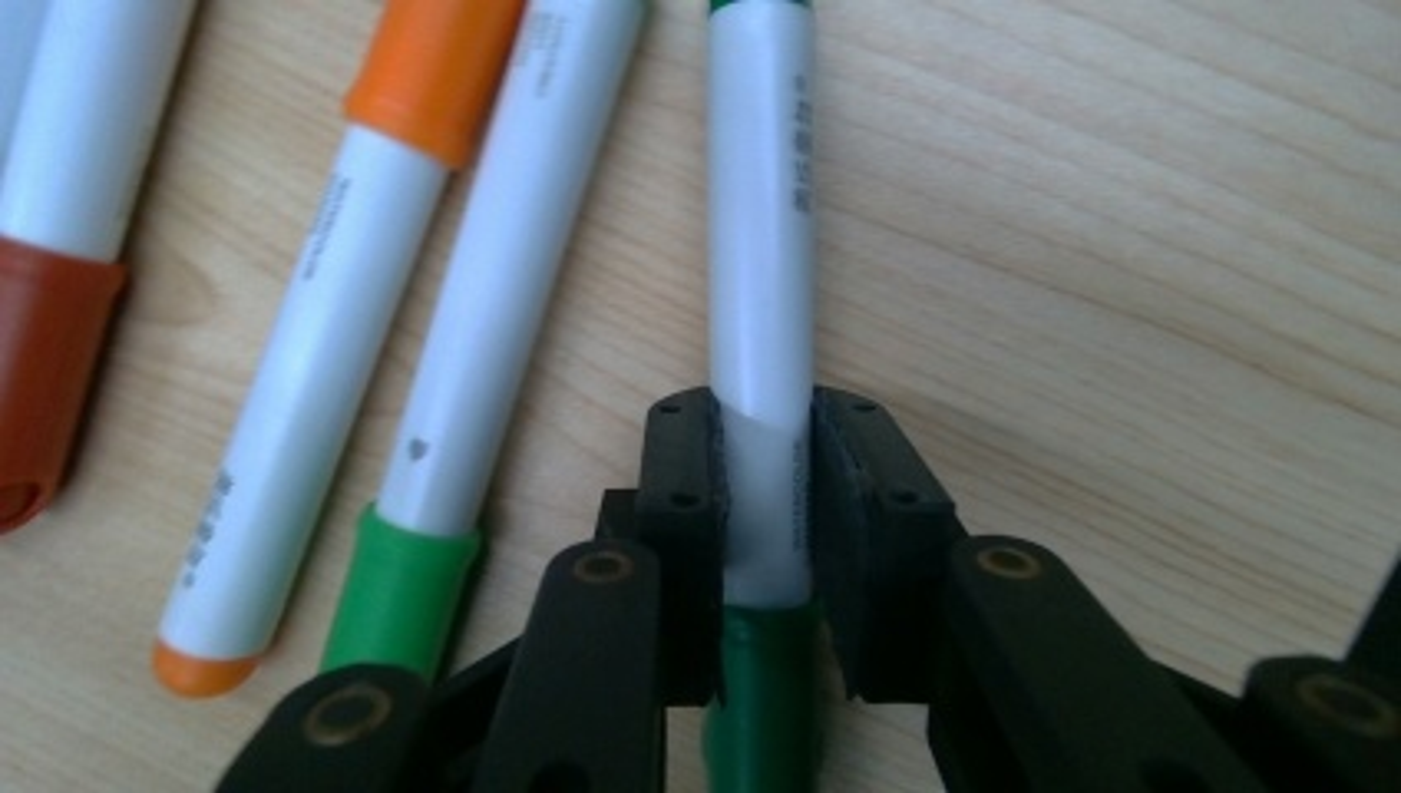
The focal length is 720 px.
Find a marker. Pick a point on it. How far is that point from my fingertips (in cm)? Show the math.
Where the fingertips would meet: at (756, 438), depth ≈ 11.2 cm
Marker: at (421, 540), depth ≈ 10.0 cm
Ahead = object depth - fingertip depth = 10.0 - 11.2 = -1.2 cm
Right of the fingertips ≈ -4.8 cm
Down from the fingertips ≈ 1.4 cm
Total distance = sqrt(ahead^2 + right^2 + down^2) = sqrt((-1.2)^2 + (-4.8)^2 + 1.4^2) = 5.1 cm
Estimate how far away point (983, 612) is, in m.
0.060
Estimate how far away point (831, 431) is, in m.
0.080
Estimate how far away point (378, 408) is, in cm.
11.4
